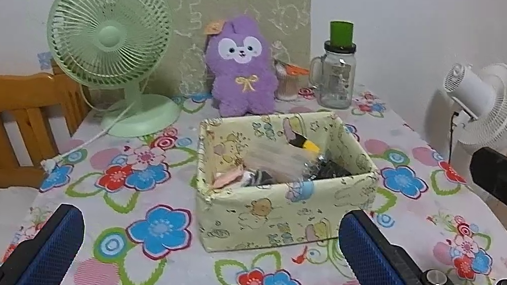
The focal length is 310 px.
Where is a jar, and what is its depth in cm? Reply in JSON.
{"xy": [337, 75], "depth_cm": 61.3}
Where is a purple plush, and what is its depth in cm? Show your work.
Position in the image: (244, 70)
Edge pixels: (211, 73), (272, 61)
Span in the image = sqrt((272 - 211)**2 + (73 - 61)**2) = 62 px
Physical span ~ 13.4 cm
Depth = focal length * physical span / span in the image = 310 * 13.4 / 62 = 67.0 cm
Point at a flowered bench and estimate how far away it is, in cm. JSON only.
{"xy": [156, 275], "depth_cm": 31.3}
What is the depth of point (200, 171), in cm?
32.4
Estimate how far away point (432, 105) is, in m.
0.812
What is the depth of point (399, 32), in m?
0.708
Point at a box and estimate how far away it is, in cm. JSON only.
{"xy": [281, 220], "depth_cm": 30.7}
